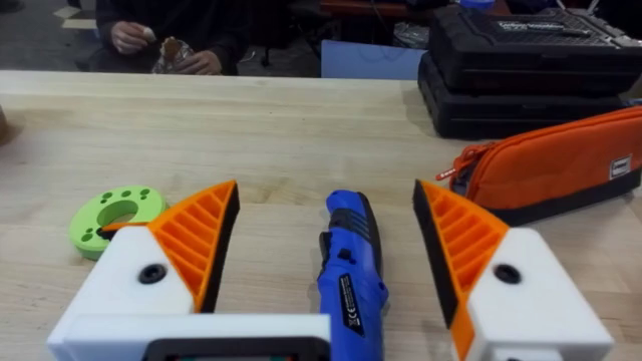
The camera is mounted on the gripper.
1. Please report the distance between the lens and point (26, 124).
0.526 m
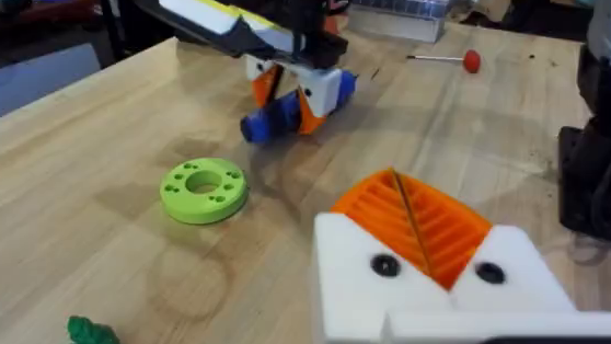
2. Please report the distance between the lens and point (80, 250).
0.364 m
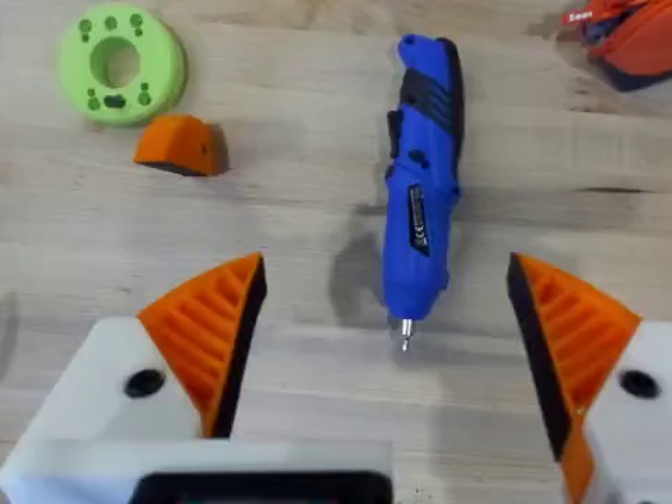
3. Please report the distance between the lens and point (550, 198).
0.381 m
